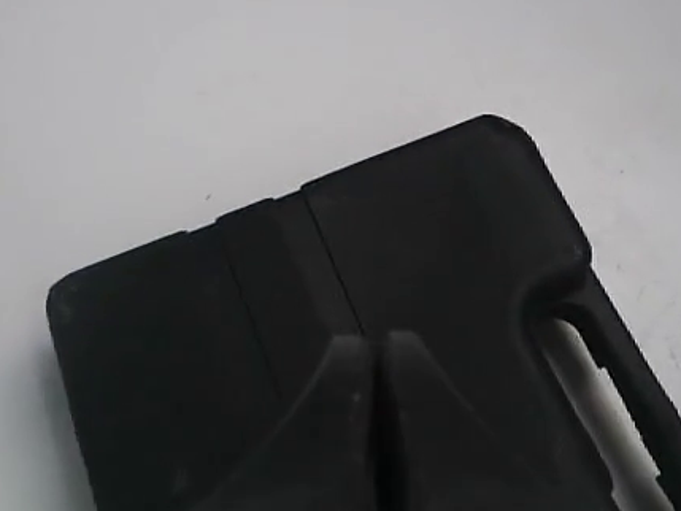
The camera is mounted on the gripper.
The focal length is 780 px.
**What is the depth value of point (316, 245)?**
roughly 31.1 centimetres

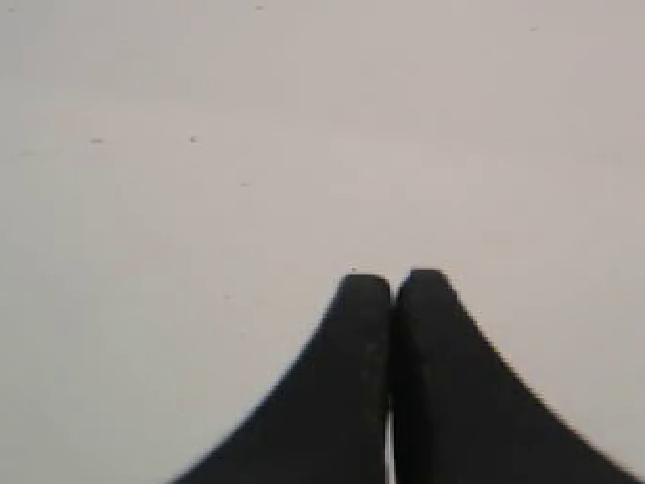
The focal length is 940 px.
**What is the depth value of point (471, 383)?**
roughly 8.9 centimetres

